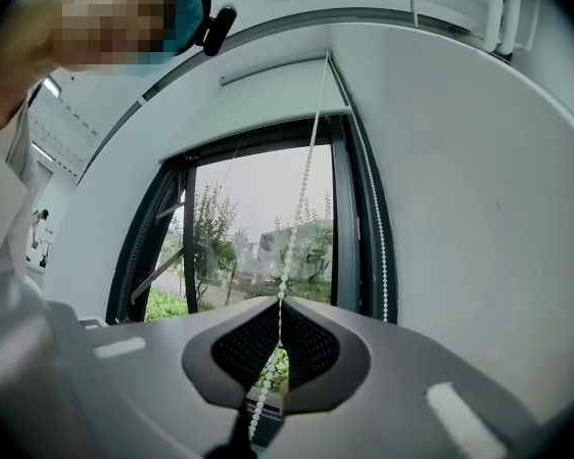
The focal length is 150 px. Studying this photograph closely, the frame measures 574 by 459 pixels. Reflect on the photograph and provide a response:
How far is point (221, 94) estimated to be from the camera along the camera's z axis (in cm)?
66.2

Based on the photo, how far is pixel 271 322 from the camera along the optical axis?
0.093 m

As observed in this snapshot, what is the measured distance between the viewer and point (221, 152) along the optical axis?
1.933 ft

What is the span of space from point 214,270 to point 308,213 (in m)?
0.448

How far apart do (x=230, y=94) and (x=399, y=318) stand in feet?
3.399

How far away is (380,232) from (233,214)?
20.29 inches

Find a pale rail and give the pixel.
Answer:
(284, 67)

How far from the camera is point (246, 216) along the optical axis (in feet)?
1.873

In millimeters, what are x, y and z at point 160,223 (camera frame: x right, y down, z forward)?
(-527, -22, 537)

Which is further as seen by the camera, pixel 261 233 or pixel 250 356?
pixel 261 233

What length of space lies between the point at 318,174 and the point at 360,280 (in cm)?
38.0

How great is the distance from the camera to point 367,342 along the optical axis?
1.98 inches

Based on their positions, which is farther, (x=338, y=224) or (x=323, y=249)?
(x=323, y=249)

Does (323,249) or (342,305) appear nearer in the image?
(342,305)

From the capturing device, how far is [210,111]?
0.571 m

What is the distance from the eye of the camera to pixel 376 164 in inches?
10.66

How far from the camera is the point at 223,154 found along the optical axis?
593 mm

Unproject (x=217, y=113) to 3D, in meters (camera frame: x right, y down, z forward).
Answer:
(-0.301, -0.498, 0.534)
